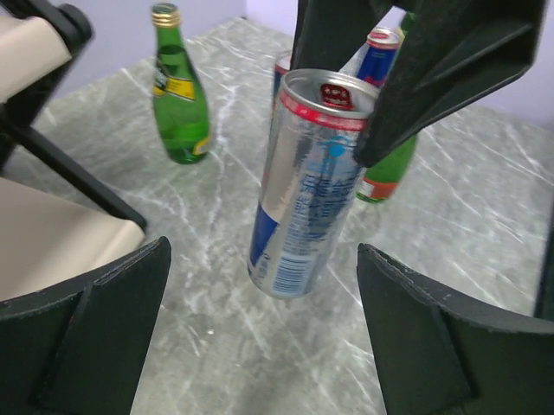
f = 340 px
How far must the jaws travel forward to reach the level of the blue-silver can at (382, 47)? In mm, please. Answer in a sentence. The approach-axis offset between the TCP and the blue-silver can at (382, 47) is 361 mm.
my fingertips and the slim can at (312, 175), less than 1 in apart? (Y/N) N
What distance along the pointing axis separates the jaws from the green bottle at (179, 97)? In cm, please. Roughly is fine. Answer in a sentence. The gripper's remaining advance to be level with the green bottle at (179, 97) is 26 cm.
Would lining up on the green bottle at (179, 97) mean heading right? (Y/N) N
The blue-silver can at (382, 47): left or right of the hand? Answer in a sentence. The lateral correction needed for the blue-silver can at (382, 47) is to the right.
